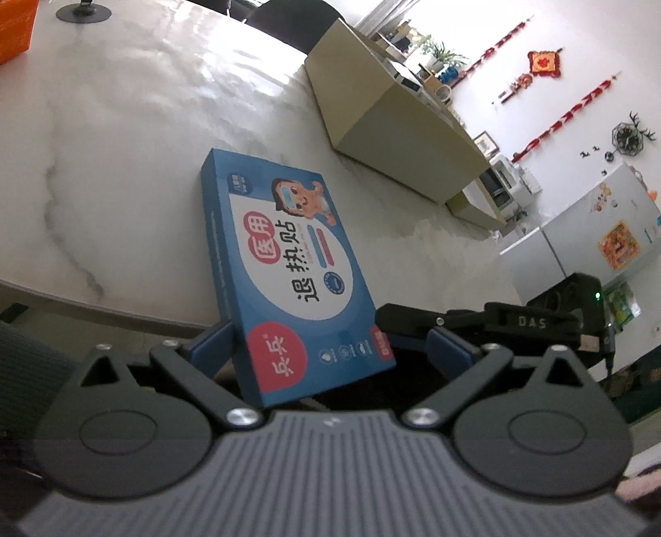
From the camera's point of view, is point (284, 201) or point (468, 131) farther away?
point (468, 131)
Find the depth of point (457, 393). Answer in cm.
6.8
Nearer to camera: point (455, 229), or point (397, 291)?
point (397, 291)
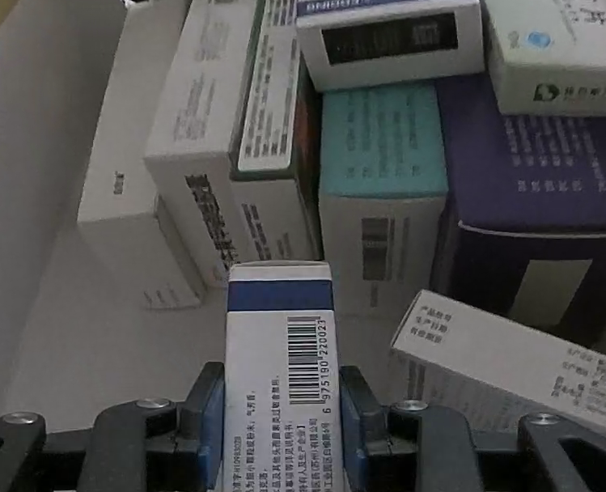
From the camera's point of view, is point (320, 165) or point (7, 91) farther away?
point (7, 91)
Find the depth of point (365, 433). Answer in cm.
9.7
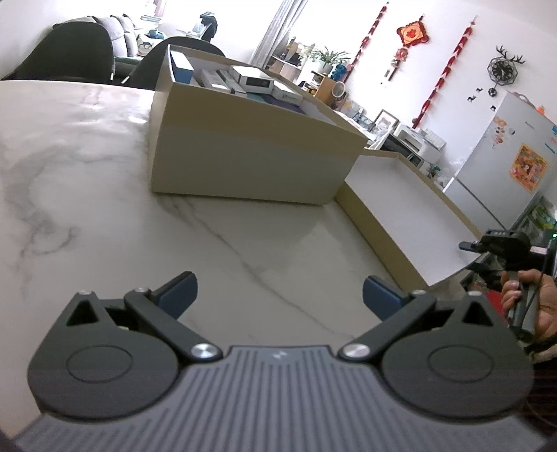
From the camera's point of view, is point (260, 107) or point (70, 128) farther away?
point (70, 128)
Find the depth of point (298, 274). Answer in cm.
25.5
